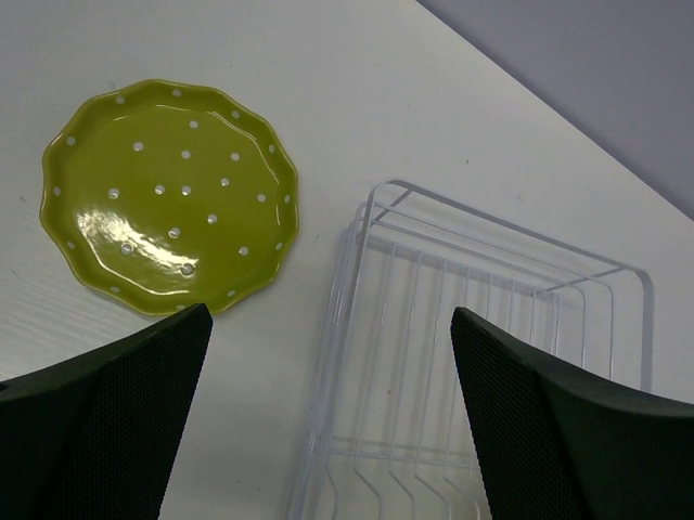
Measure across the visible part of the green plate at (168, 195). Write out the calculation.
Physical span ≈ 19.3 cm
Opposite edges: (41, 197), (297, 197)
Span in pixels = 297 - 41 = 256 px
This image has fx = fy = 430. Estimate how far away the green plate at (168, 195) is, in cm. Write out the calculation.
Distance from the camera = focal length × physical span / span in pixels = 430 × 19.3 / 256 = 32.4 cm
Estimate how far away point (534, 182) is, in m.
0.517
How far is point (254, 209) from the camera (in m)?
0.372
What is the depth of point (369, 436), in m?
0.389
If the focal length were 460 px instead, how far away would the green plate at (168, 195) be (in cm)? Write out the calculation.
Distance from the camera = focal length × physical span / span in pixels = 460 × 19.3 / 256 = 34.7 cm
